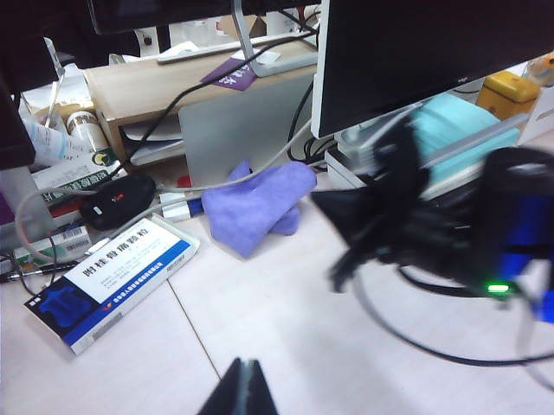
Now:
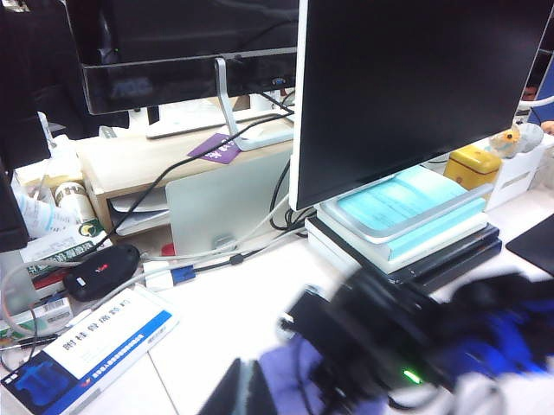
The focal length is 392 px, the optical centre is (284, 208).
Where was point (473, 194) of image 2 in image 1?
[506, 124]
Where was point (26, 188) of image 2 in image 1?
[37, 117]
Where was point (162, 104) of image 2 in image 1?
[172, 23]
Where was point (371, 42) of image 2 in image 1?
out of view
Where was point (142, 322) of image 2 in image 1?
[160, 250]
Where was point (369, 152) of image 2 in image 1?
[399, 73]
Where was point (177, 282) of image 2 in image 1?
[195, 213]
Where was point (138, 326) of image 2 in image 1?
[157, 254]
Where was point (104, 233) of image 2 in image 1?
[118, 162]
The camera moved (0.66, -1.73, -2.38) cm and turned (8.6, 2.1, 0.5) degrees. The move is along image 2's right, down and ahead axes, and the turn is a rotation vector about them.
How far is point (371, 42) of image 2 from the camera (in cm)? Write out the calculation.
In image 1: out of view, so can't triangulate
Depth by eye: about 44.4 cm
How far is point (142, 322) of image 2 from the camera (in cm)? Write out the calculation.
In image 1: (160, 250)
Lens distortion: small
With the camera's turn undone = (160, 250) rotated by (-8.6, -2.1, -0.5) degrees = (141, 313)
Disparity in y = 313 - 322 = -9 px, too small to triangulate
Depth by eye: about 54.3 cm
